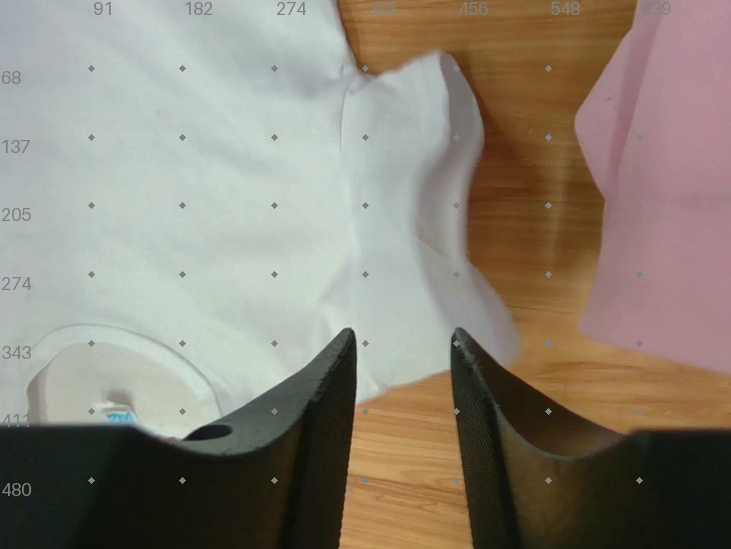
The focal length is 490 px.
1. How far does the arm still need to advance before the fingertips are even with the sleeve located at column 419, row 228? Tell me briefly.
The sleeve located at column 419, row 228: 8.8 centimeters.
